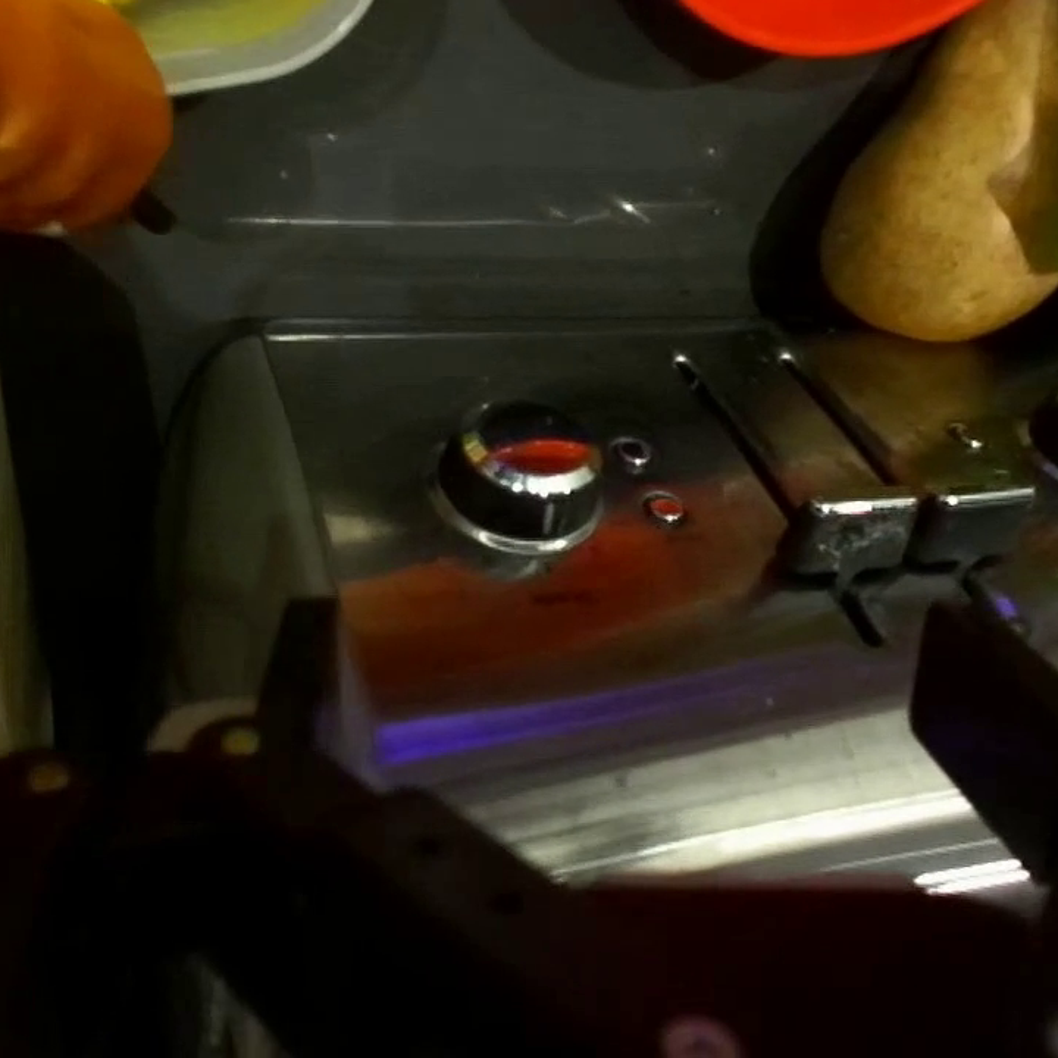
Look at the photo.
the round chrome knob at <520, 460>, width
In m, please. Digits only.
0.036
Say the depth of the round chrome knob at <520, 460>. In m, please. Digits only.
0.227
